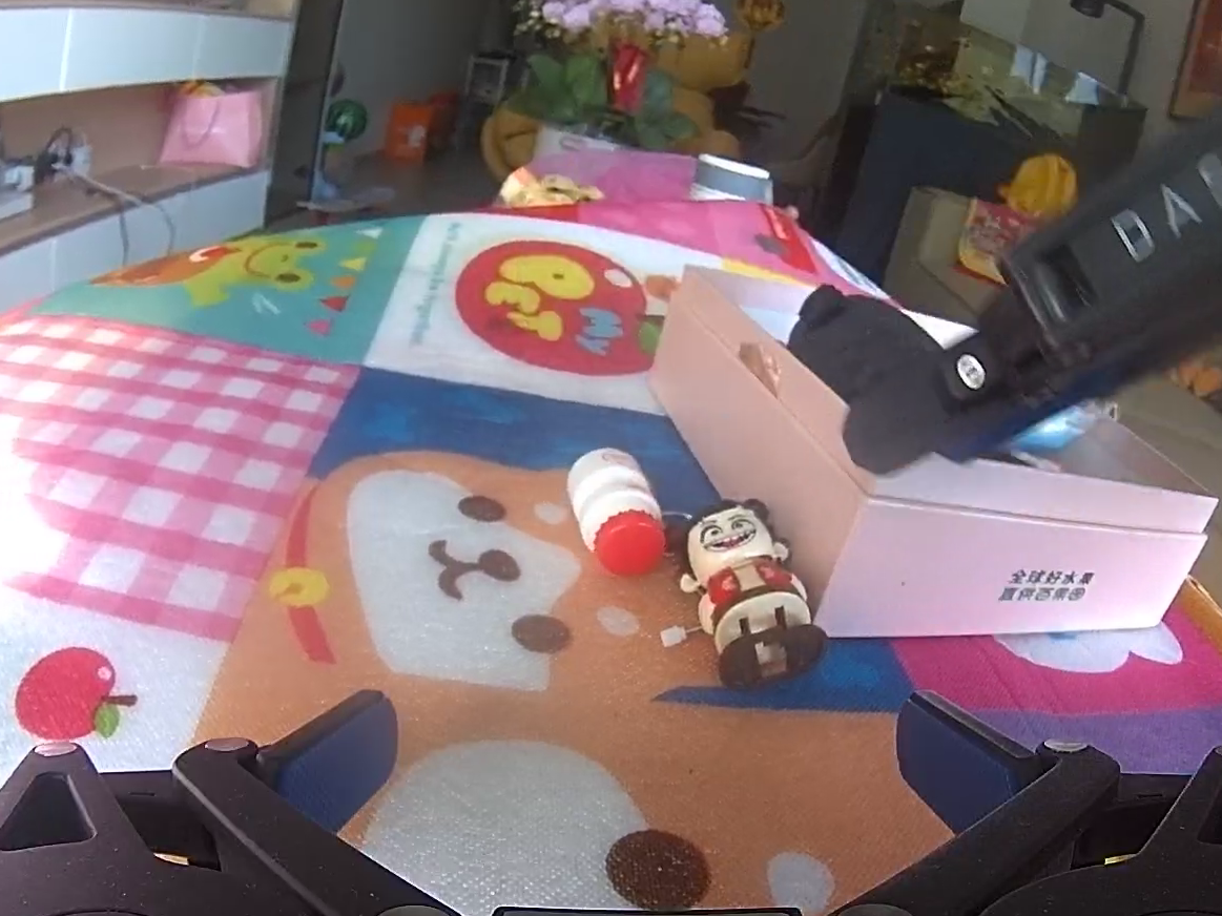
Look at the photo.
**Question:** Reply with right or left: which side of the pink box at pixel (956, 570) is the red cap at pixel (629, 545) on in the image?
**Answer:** left

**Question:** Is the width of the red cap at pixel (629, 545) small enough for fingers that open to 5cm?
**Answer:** Yes.

